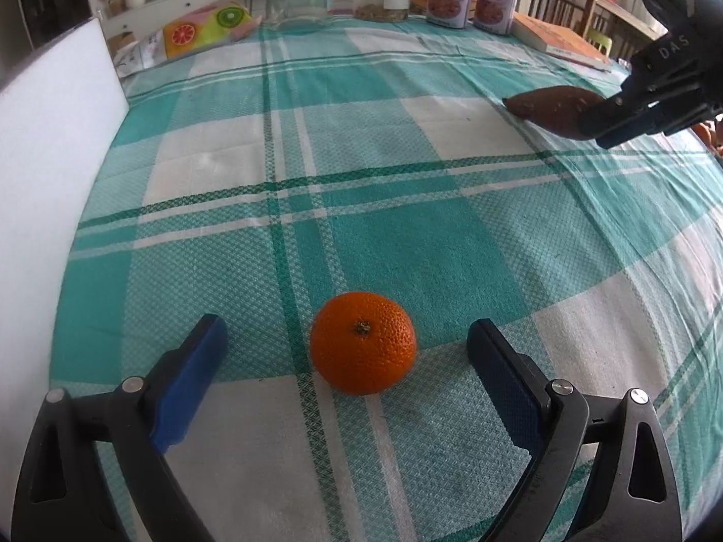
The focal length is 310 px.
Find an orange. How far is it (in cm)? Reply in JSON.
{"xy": [363, 344], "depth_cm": 8.6}
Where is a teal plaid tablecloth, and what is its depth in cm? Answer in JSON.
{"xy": [400, 223], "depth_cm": 14.6}
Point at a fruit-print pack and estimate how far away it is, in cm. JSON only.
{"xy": [203, 28], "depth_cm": 28.2}
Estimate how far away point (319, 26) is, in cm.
33.7
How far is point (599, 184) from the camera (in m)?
0.17
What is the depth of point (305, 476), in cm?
8.1
